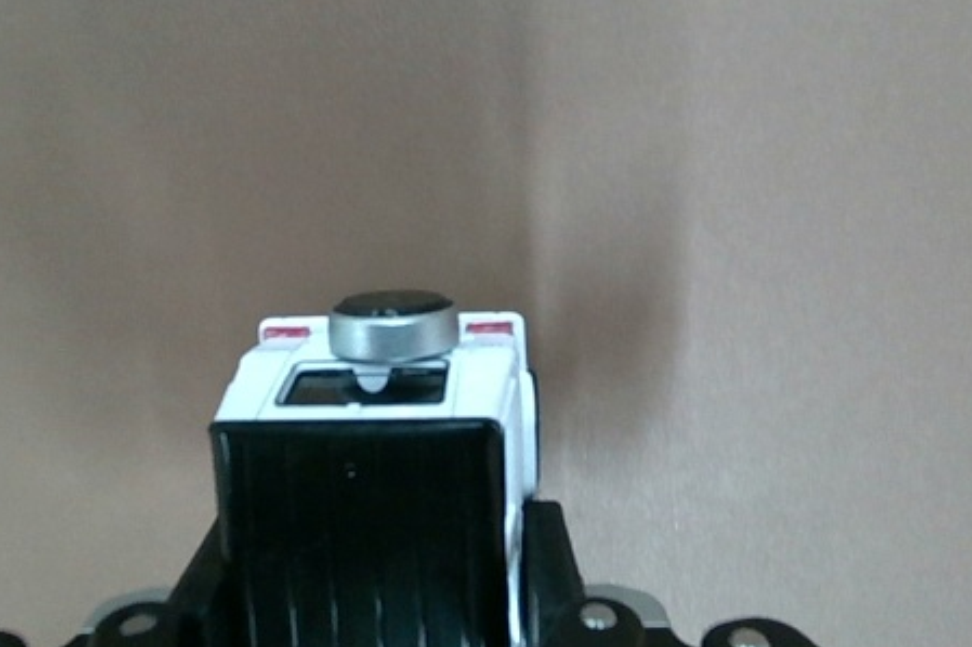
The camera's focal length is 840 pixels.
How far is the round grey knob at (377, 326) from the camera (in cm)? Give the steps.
Real size ≈ 2.0 cm
Edge pixels: (330, 326), (457, 326)
Apparent size = 457 − 330 = 127 px
Distance = focal length × real size ÷ apparent size = 840 × 2.0 ÷ 127 = 13.2 cm
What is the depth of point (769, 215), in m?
0.16
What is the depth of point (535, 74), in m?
0.16
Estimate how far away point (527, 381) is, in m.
0.15
